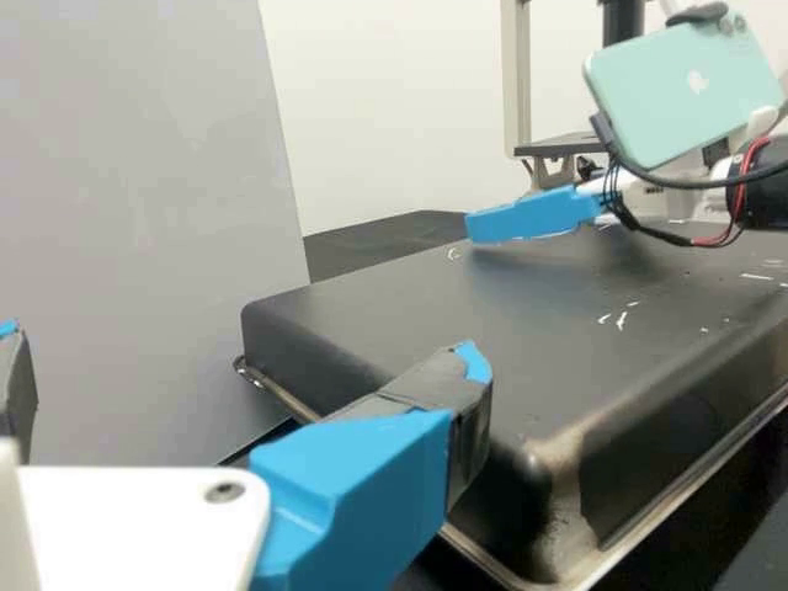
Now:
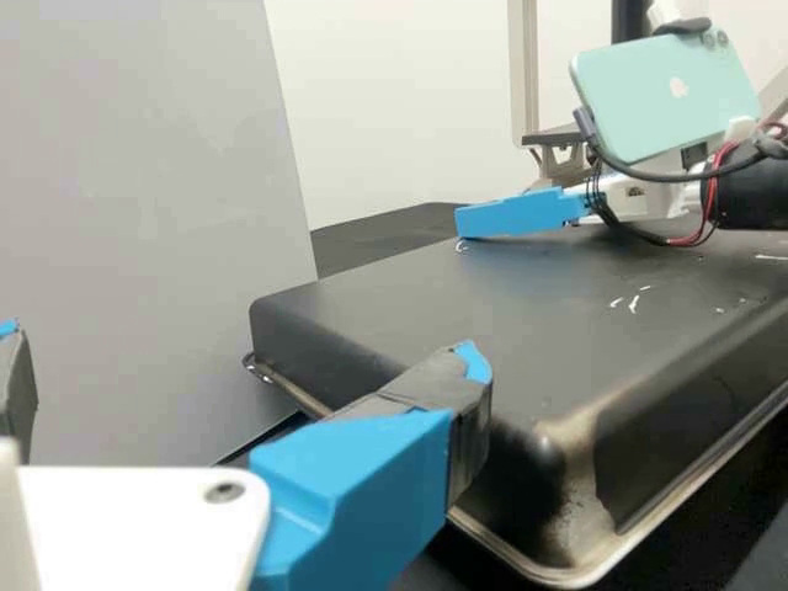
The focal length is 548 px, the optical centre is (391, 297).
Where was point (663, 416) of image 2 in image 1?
[647, 435]
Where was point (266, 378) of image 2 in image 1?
[257, 383]
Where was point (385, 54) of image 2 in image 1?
[381, 56]
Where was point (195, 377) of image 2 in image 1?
[184, 380]
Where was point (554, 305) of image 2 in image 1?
[544, 320]
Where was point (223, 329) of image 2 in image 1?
[214, 332]
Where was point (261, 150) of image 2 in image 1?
[257, 155]
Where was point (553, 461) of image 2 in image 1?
[540, 479]
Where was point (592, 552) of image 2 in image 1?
[576, 568]
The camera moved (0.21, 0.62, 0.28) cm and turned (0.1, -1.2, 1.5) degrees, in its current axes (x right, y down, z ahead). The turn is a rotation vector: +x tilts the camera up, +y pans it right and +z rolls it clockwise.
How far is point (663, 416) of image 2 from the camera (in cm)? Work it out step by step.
Match in image 1: (647, 435)
Lens distortion: small
Corrected for the turn = (647, 435) rotated by (-0.1, 1.2, -1.5) degrees = (665, 430)
Disparity in y = 430 − 416 = 14 px
Pixels from centre = 430 − 297 = 133 px
Depth = (focal length × move down − pixels from centre × move ahead) ÷ disparity = (548 × 0.62 − 133 × 0.28) ÷ 14 = (339.76 − 37.24) ÷ 14 = 302.52 ÷ 14 = 21.6 cm
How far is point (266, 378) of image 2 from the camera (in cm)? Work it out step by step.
Match in image 1: (257, 383)
Lens distortion: small
Corrected for the turn = (257, 383) rotated by (-0.1, 1.2, -1.5) degrees = (271, 387)
Disparity in y = 387 − 378 = 9 px, too small to triangulate
Depth ≈ 37.4 cm
